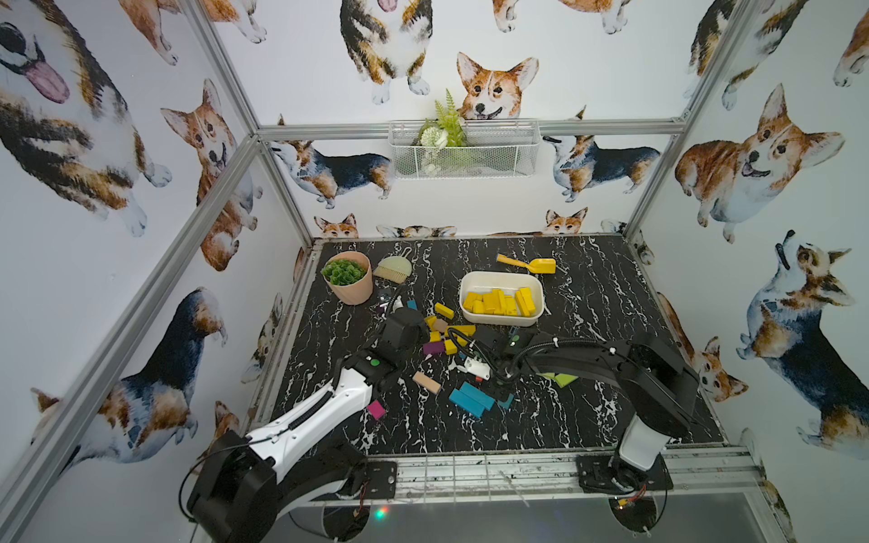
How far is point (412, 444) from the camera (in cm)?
80.4
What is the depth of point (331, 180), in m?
1.083
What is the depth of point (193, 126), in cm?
72.8
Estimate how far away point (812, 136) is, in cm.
64.4
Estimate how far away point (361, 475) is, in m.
0.663
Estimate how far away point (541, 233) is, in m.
1.287
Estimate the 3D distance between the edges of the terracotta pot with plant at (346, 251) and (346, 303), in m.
0.161
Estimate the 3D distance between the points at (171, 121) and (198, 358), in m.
0.486
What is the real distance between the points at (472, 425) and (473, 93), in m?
0.852
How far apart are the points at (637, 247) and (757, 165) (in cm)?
51.6
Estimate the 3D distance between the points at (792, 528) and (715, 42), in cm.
107.5
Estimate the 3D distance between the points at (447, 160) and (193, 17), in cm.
61.8
